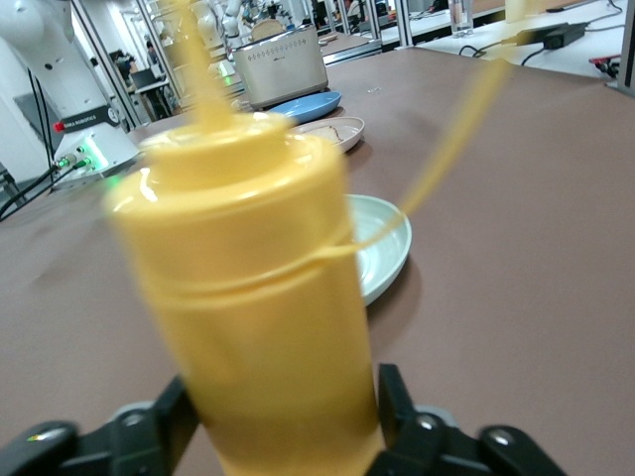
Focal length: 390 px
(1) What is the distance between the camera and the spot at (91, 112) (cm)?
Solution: 94.3 cm
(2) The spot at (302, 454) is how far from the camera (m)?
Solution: 0.122 m
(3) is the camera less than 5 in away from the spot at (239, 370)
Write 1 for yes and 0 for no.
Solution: 1
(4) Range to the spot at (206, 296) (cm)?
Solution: 9.6 cm
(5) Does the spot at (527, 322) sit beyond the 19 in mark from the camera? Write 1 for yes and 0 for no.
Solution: 0
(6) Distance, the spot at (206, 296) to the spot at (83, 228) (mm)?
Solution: 654 mm
